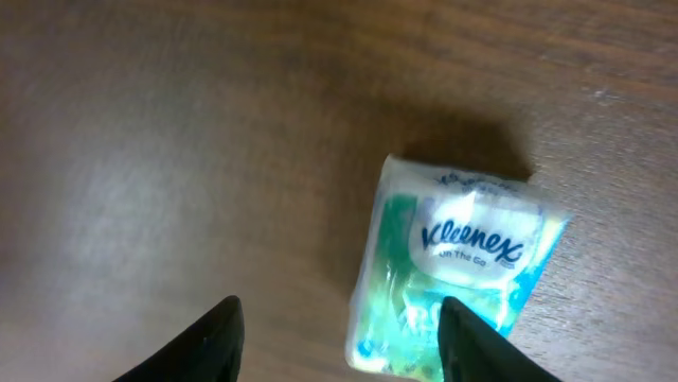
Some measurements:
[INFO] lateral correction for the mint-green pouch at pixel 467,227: Right: 37 millimeters
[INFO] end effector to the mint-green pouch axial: 11 millimeters
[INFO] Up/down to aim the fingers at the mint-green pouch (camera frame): Up
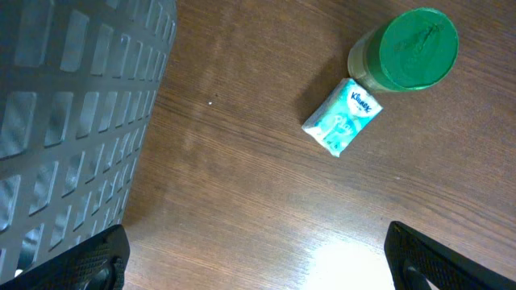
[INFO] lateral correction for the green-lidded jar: Right: 120 millimeters
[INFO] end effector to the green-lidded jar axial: 156 millimeters
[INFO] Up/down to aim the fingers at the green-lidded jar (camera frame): Up
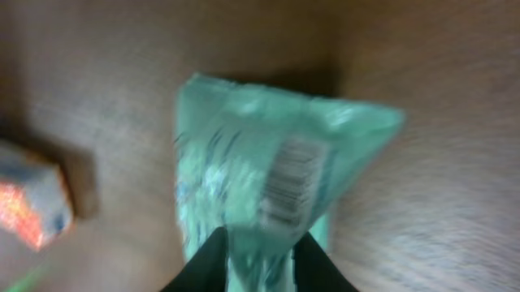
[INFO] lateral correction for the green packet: Right: 6 millimeters
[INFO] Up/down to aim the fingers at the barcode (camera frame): Up
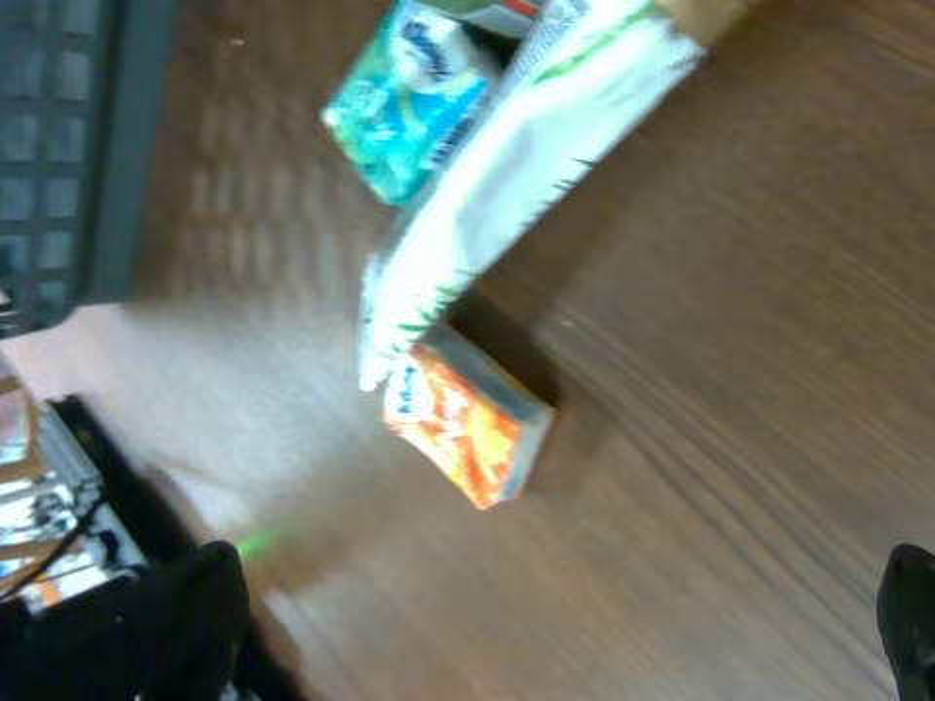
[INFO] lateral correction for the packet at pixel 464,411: Left: 39 millimeters
